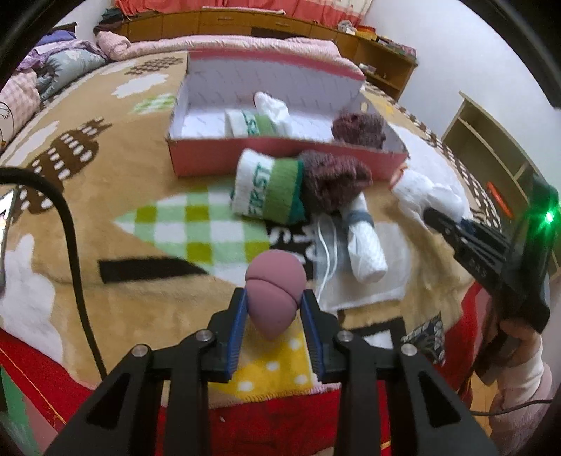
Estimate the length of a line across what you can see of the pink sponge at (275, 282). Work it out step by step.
True size ≈ 4.9 cm
Edges: (257, 329), (287, 251)
Apparent size = √((287 − 257)² + (329 − 251)²) = 84 px
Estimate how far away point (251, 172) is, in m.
0.156
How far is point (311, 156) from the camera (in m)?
0.174
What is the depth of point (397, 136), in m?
0.233
